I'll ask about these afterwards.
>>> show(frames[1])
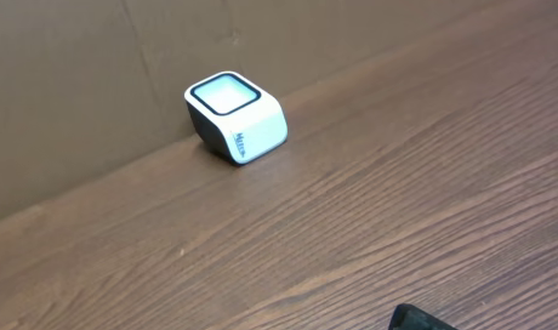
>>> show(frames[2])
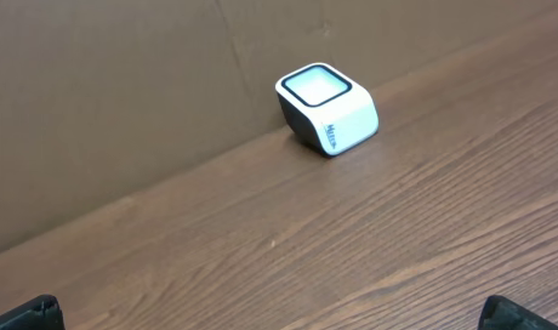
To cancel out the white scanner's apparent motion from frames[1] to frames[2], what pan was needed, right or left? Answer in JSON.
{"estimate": "right"}
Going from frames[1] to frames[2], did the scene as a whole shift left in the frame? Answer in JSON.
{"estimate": "no"}
